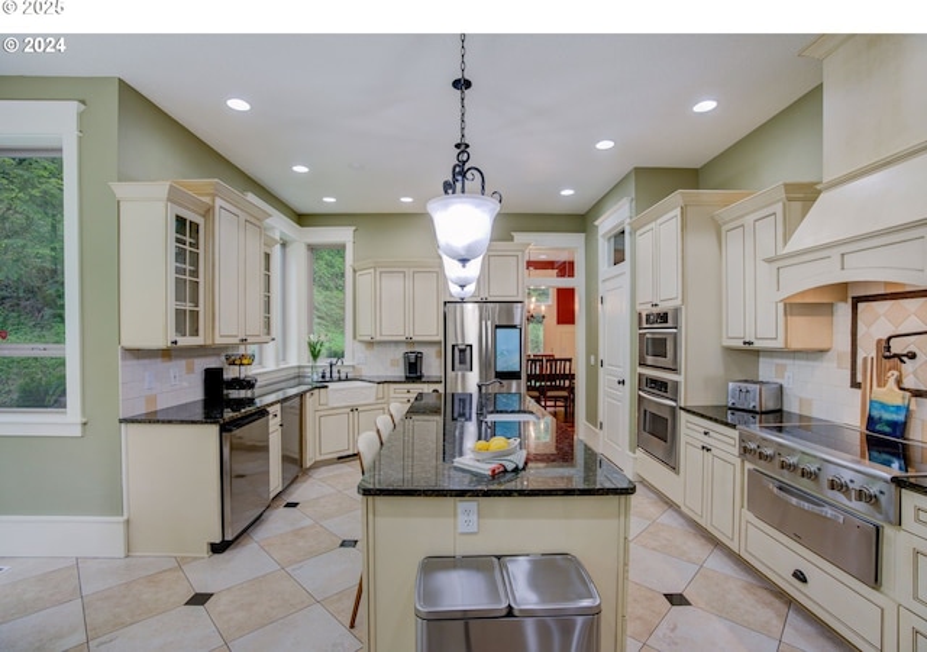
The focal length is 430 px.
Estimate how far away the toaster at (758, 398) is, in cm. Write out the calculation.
Edges: (727, 394), (783, 398)
Real size ≈ 39.0 cm
Apparent size = √((783 - 727)² + (398 - 394)²) = 56 px
Distance = focal length × real size / apparent size = 430 × 39.0 / 56 = 299.5 cm
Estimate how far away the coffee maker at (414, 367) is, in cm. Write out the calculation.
Edges: (413, 350), (413, 380)
Real size ≈ 38.0 cm
Apparent size = 380 - 350 = 30 px
Distance = focal length × real size / apparent size = 430 × 38.0 / 30 = 544.7 cm
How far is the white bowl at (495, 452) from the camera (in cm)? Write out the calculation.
Edges: (469, 453), (520, 445)
Real size ≈ 21.7 cm
Apparent size = √((520 - 469)² + (453 - 445)²) = 52 px
Distance = focal length × real size / apparent size = 430 × 21.7 / 52 = 179.4 cm
